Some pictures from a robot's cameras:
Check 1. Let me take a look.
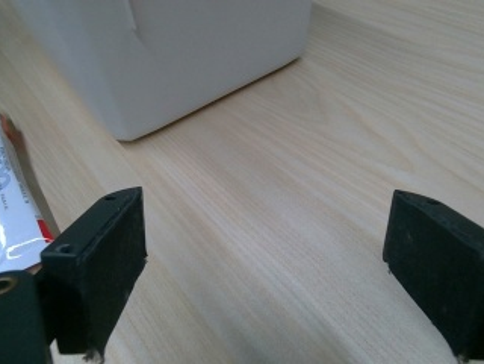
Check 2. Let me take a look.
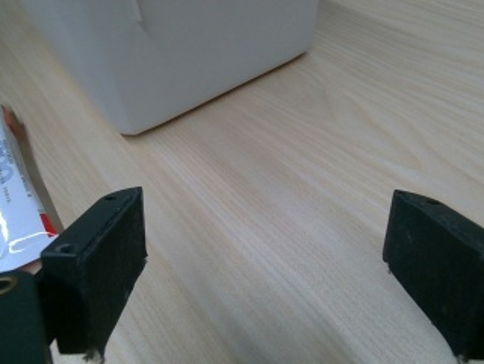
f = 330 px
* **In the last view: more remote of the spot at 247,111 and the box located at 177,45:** spot at 247,111
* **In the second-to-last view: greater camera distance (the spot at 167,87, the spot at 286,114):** spot at 286,114
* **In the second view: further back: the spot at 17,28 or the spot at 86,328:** spot at 17,28
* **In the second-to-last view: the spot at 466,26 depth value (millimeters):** 276
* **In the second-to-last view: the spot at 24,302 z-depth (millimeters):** 54
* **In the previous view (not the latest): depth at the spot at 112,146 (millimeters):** 202
